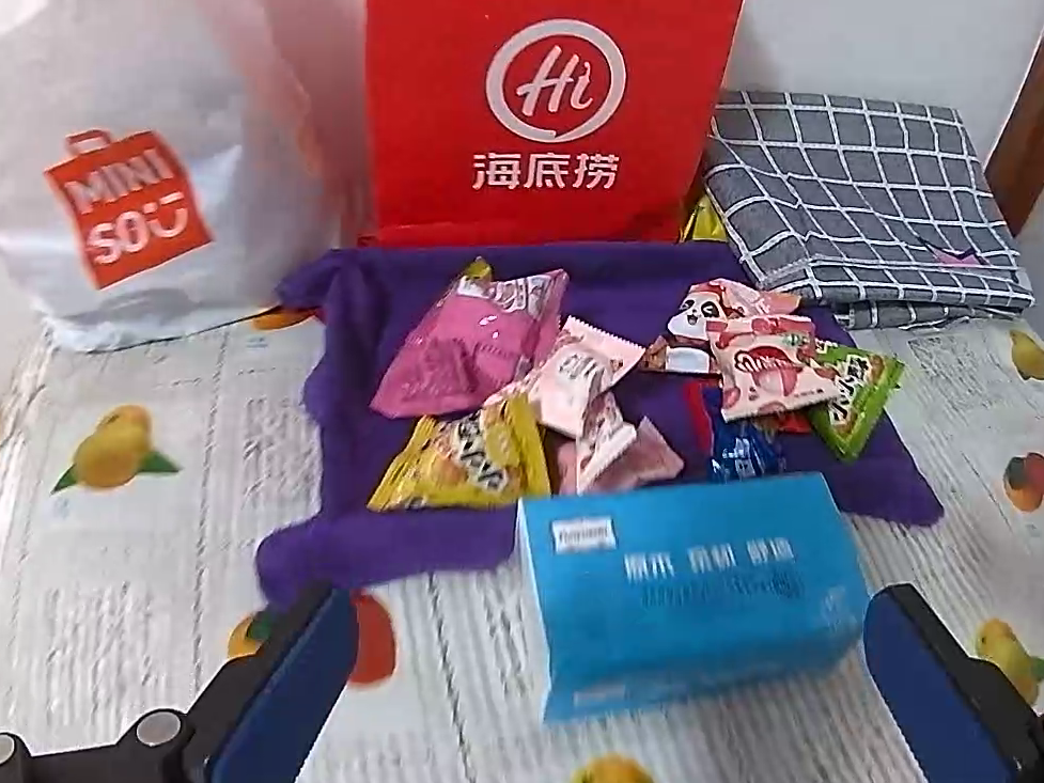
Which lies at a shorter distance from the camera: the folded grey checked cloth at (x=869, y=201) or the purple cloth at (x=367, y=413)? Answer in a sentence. Of the folded grey checked cloth at (x=869, y=201) and the purple cloth at (x=367, y=413), nearest the camera position is the purple cloth.
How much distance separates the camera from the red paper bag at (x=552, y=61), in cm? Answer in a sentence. The camera is separated from the red paper bag at (x=552, y=61) by 34.5 cm.
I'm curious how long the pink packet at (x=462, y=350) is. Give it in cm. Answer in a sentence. Based on the photo, the length of the pink packet at (x=462, y=350) is estimated at 10.5 cm.
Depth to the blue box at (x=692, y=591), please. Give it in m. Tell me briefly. The blue box at (x=692, y=591) sits 0.263 m from the camera.
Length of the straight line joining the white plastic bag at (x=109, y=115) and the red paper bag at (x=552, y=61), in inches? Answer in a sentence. Between the white plastic bag at (x=109, y=115) and the red paper bag at (x=552, y=61), the distance is 10.0 in.
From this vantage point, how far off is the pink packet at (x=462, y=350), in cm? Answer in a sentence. The range from the camera to the pink packet at (x=462, y=350) is 33.6 cm.
